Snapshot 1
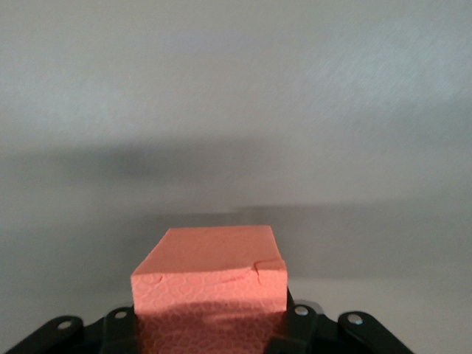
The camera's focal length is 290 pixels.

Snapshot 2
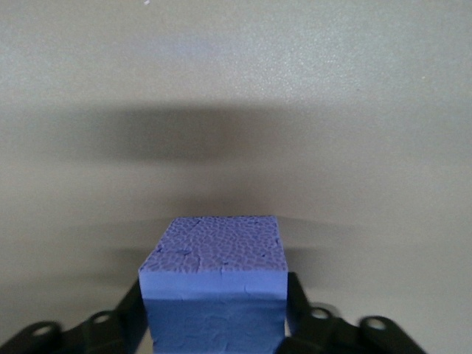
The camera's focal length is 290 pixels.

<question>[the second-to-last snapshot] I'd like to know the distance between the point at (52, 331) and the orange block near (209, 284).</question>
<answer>57 millimetres</answer>
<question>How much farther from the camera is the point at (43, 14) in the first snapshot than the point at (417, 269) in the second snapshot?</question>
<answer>37 millimetres</answer>
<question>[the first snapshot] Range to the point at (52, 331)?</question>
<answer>100 millimetres</answer>
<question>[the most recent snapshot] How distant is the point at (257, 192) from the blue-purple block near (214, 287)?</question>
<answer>63 millimetres</answer>
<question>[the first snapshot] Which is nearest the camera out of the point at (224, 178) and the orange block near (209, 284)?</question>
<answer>the orange block near (209, 284)</answer>
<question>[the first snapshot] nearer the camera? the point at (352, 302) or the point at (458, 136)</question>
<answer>the point at (458, 136)</answer>
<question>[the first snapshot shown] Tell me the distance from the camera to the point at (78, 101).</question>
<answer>217 millimetres</answer>
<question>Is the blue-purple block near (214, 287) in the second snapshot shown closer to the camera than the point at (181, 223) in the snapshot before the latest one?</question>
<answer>yes</answer>
